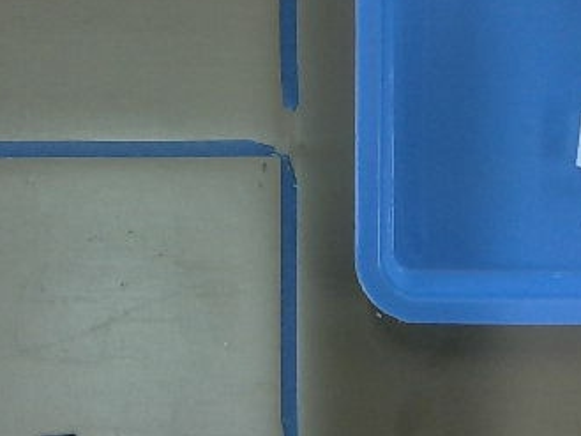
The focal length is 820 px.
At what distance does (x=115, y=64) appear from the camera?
0.484m

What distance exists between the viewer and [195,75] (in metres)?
0.484

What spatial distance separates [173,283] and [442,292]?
0.160 meters

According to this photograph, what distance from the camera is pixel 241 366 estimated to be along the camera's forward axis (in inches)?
20.04

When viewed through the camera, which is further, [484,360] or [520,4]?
[484,360]

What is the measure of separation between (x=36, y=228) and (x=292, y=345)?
0.171m

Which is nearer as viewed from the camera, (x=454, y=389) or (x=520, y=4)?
(x=520, y=4)

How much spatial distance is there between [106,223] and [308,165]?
0.417ft

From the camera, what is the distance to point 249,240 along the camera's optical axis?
0.498 metres

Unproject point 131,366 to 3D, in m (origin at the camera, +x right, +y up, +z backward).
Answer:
(-0.098, -0.091, -0.509)

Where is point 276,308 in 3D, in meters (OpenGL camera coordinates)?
(-0.009, -0.054, -0.504)

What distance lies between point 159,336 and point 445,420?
18.2 cm

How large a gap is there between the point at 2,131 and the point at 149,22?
4.38 inches

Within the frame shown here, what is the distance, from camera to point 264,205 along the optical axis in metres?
0.495

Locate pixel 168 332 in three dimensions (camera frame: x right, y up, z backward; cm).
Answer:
(-7.5, -7.0, -50.6)

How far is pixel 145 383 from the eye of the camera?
511 mm

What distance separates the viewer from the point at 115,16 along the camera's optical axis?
0.480 metres

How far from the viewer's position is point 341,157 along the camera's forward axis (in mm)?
491

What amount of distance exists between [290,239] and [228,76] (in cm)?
10.5

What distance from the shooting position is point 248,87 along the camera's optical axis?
48.5 cm
